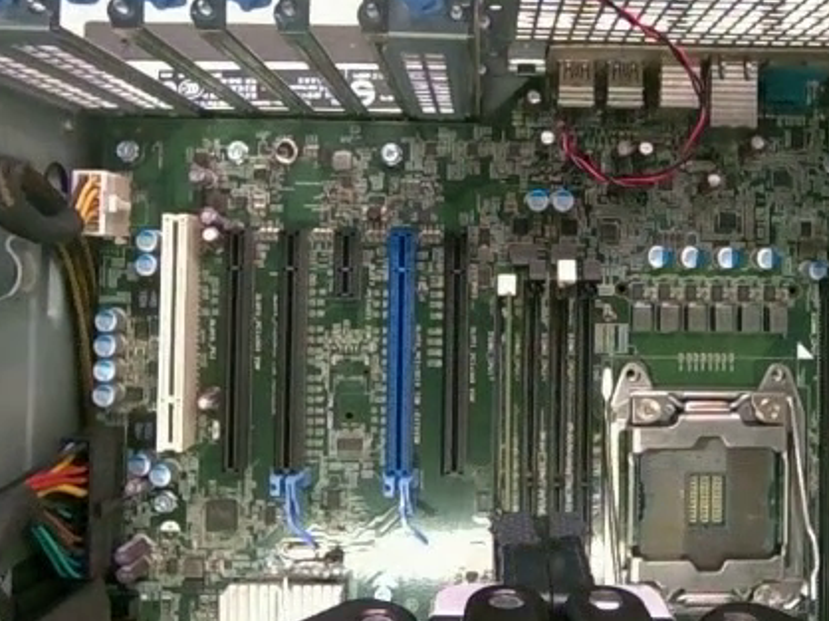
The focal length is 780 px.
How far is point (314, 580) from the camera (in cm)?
29.6
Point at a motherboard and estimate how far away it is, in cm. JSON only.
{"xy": [389, 336], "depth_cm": 29.0}
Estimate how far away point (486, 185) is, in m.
0.305
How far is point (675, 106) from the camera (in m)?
0.278
